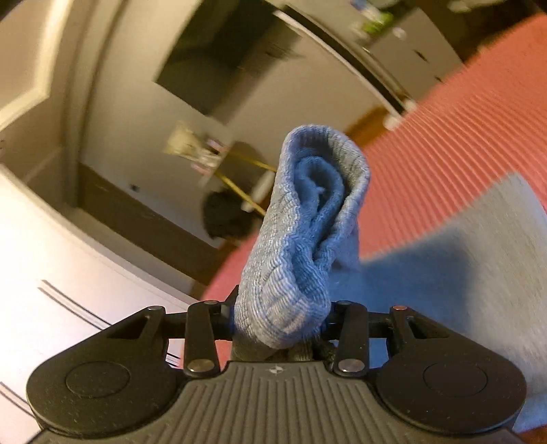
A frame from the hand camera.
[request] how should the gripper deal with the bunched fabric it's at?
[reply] pinch a fold firmly and lift slowly
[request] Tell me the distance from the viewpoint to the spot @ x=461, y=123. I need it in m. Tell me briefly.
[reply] Roughly 0.32 m.
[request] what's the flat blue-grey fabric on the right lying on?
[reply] It's lying on a red and white striped sheet.
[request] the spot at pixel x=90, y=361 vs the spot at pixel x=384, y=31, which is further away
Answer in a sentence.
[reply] The spot at pixel x=384, y=31 sits farther back.
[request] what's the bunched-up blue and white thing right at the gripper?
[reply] a piece of cloth
